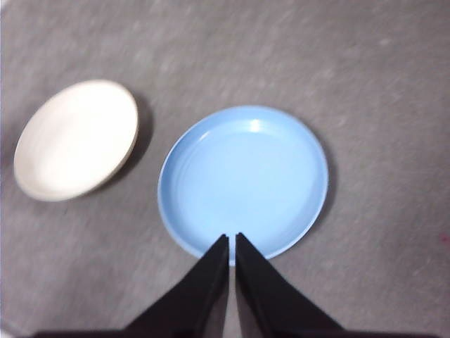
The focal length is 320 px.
How far ahead, along the approach direction, is the blue plate at <246, 172> from the gripper fingers in cm?
25.8 cm.
What advance is still needed to bring the fingertips level with the white plate at <79, 139> in cm?
35.9 cm.
Is the blue plate at <246, 172> located at the right of the gripper, in this picture? Reply YES or NO.
YES.
